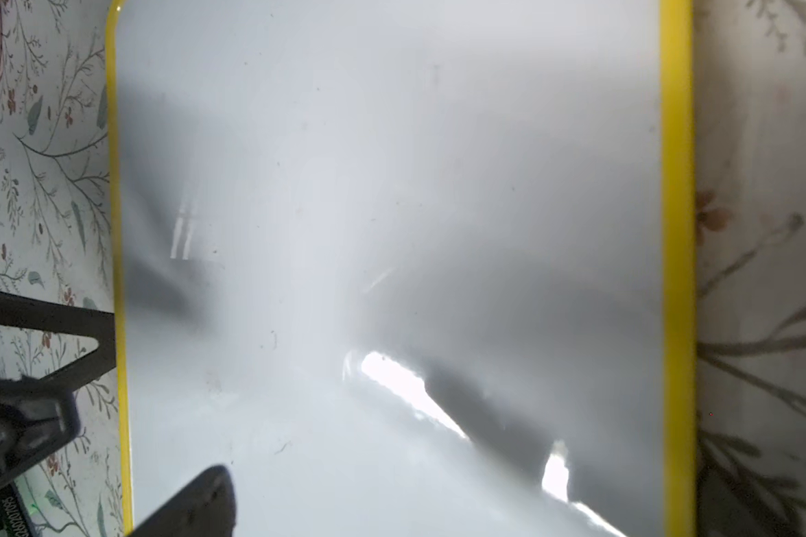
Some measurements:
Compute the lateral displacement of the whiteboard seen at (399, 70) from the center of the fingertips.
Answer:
left by 2.0 cm
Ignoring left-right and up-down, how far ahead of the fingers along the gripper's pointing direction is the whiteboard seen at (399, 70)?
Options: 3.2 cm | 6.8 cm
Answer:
6.8 cm
